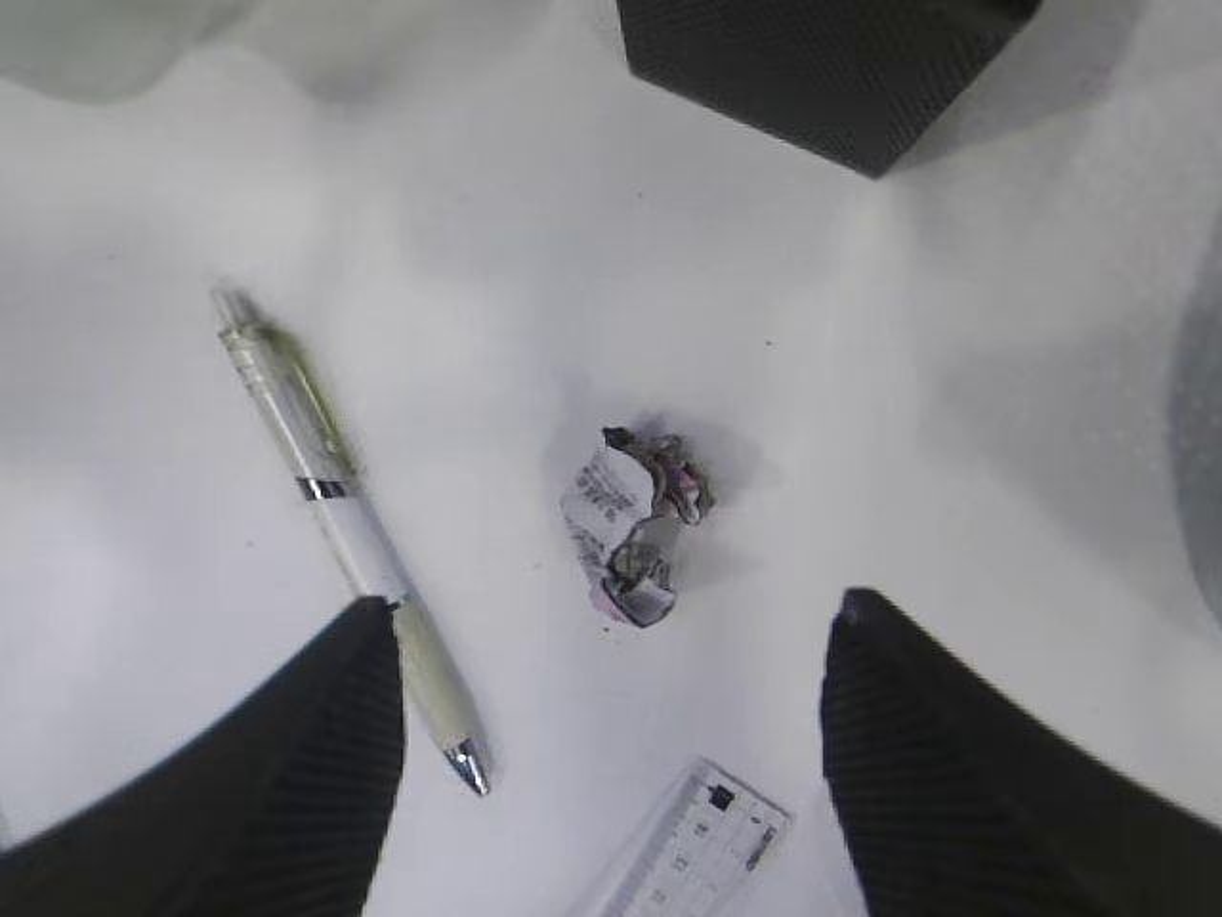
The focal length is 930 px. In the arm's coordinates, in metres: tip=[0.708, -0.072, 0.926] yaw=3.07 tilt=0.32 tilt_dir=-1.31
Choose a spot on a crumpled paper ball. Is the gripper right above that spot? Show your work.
Crumpled paper ball: pixel (638, 520)
Going straight down, the gripper lands at: (642, 477)
Error right in the image ≈ -0.001 m
Error up in the image ≈ -0.011 m
Image right, in the arm's axes = (cos(yaw), sin(yaw)) = (cos(3.07), sin(3.07)) = (-0.997, 0.072)
Image up, in the arm's axes = (-sin(yaw), cos(yaw)) = (-0.072, -0.997)
Move = error right · image right + error up · image up = -0.001 · (-0.997, 0.072) + (-0.011) · (-0.072, -0.997) = (0.002, 0.011) m
New position = tip + move = (0.708, -0.072) + (0.002, 0.011) = (0.710, -0.061) m
Length of the move = √(0.002² + 0.011²) = 0.011 m
Lined up (within 0.02 m)? 0.011 < 0.02, so yes
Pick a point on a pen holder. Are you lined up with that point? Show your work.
Pen holder: pixel (821, 67)
Going straight down, the gripper lands at: (642, 477)
Error right in the image ≈ 0.035 m
Error up in the image ≈ 0.085 m
Image right, in the arm's axes = (cos(yaw), sin(yaw)) = (cos(3.07), sin(3.07)) = (-0.997, 0.072)
Image up, in the arm's axes = (-sin(yaw), cos(yaw)) = (-0.072, -0.997)
Move = error right · image right + error up · image up = 0.035 · (-0.997, 0.072) + 0.085 · (-0.072, -0.997) = (-0.041, -0.082) m
New position = tip + move = (0.708, -0.072) + (-0.041, -0.082) = (0.667, -0.154) m
Length of the move = √((-0.041)² + (-0.082)²) = 0.092 m
Lined up (within 0.02 m)? 0.092 ≥ 0.02, so no
